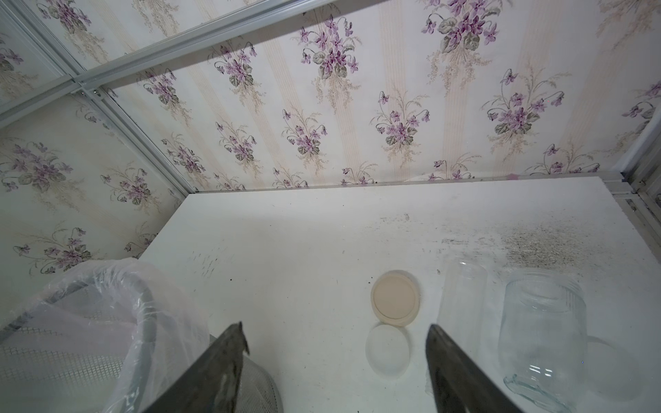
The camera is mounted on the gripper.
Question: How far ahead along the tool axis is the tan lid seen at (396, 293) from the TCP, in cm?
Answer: 23.5

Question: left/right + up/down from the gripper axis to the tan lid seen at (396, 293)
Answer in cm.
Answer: right: 10.7, down: 22.0

